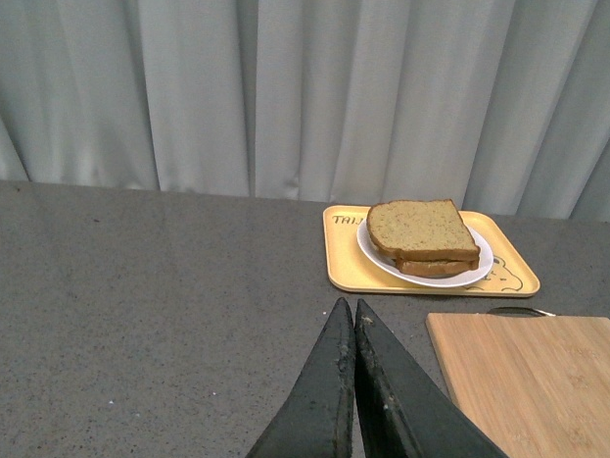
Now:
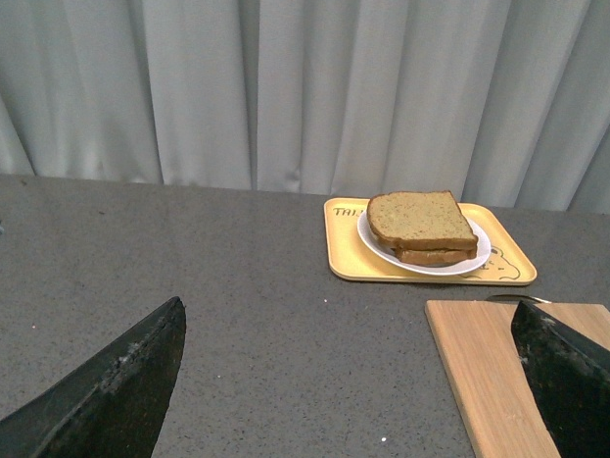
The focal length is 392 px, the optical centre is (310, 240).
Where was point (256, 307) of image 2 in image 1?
[253, 320]
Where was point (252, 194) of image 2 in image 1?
[250, 201]
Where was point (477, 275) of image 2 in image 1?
[479, 286]
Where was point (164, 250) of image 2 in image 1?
[160, 260]
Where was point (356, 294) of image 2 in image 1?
[356, 306]
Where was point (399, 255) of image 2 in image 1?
[400, 266]
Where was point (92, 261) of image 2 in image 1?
[86, 271]
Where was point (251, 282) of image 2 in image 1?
[248, 294]
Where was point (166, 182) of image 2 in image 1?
[163, 189]
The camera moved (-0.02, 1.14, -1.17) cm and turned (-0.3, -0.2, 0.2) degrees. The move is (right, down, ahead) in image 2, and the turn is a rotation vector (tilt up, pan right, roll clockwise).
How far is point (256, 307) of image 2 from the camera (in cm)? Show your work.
Same point in image 1: (253, 320)
Lens distortion: small
Without the rotation = (253, 320) rotated by (0.3, 0.2, -0.2) degrees = (255, 318)
Disparity in y = 318 - 307 = 11 px
Pixels from centre = 318 - 240 = 78 px
Depth = (focal length * move down - pixels from centre * move ahead) / disparity = (392 * 1.14 - 78 * (-1.17)) / 11 = (446.88 - (-91.26)) / 11 = 538.14 / 11 = 48.9 cm
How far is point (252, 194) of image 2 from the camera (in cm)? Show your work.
Same point in image 1: (250, 201)
Lens distortion: small
Without the rotation = (250, 201) rotated by (0.3, 0.2, -0.2) degrees = (251, 199)
Disparity in y = 199 - 194 = 5 px, too small to triangulate
Estimated depth: about 75.0 cm
